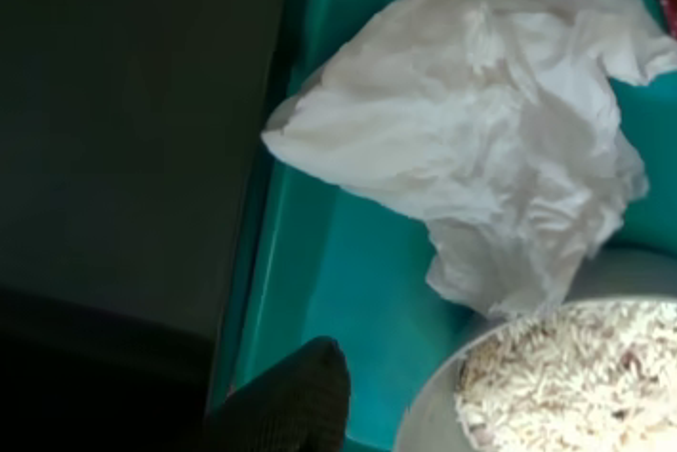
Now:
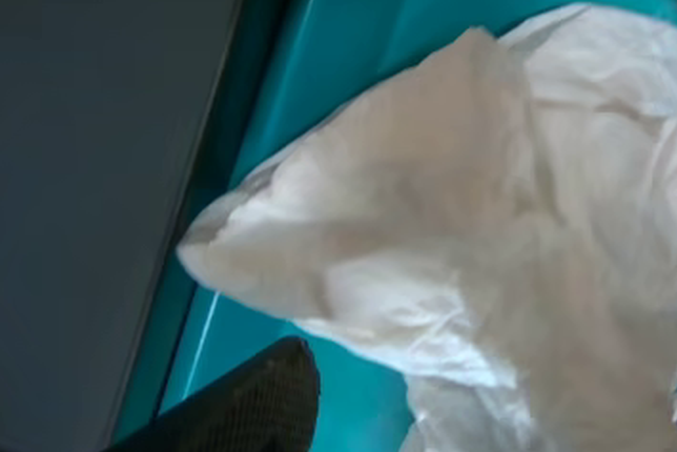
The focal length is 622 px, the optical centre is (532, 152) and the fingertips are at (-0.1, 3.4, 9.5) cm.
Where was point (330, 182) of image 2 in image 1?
[361, 76]
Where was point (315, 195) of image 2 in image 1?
[351, 86]
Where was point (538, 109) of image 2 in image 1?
[496, 17]
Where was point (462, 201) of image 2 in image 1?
[449, 84]
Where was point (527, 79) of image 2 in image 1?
out of view
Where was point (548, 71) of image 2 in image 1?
out of view
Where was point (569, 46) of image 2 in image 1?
out of view
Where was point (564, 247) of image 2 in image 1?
[521, 110]
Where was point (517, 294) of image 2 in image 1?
[494, 146]
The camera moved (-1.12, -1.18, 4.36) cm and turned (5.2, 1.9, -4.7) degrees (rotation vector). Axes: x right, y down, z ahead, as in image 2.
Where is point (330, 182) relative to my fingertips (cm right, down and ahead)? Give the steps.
In image 1: (361, 76)
Lens distortion: small
Without the rotation = (361, 76) rotated by (-5.2, -1.9, 4.7) degrees = (345, 118)
Disparity in y = 118 - 182 = -64 px
Pixels from centre = 118 - 152 = -34 px
Depth = (focal length × move down - pixels from centre × move ahead) / disparity = (622 × (-1.18) - (-34) × 4.36) / (-64) = (-733.96 - (-148.24)) / (-64) = -585.72 / (-64) = 9.2 cm
Right of the camera = (x - centre x) × depth / focal length = (330 - 532) × 9.2 / 622 = -3.0 cm
Down from the camera = (y - centre y) × depth / focal length = (182 - 152) × 9.2 / 622 = 0.4 cm
From the fingertips = (right, down, depth) - fingertips = (-3.0, 0.4, 9.2) - (-0.1, 3.4, 9.5) = (-2.9, -3.0, -0.3) cm
Would closing now pinch that exact spot? no
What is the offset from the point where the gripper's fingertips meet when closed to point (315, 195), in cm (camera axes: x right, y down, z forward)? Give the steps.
In image 1: (351, 86)
Lens distortion: small
Without the rotation = (351, 86) rotated by (-5.2, -1.9, 4.7) degrees = (333, 127)
Disparity in y = 127 - 195 = -68 px
Pixels from centre = 127 - 152 = -25 px
Depth = (focal length × move down - pixels from centre × move ahead) / disparity = (622 × (-1.18) - (-25) × 4.36) / (-68) = (-733.96 - (-109)) / (-68) = -624.96 / (-68) = 9.2 cm
Right of the camera = (x - centre x) × depth / focal length = (315 - 532) × 9.2 / 622 = -3.2 cm
Down from the camera = (y - centre y) × depth / focal length = (195 - 152) × 9.2 / 622 = 0.6 cm
From the fingertips = (right, down, depth) - fingertips = (-3.2, 0.6, 9.2) - (-0.1, 3.4, 9.5) = (-3.1, -2.8, -0.3) cm
Would closing now pinch that exact spot? no
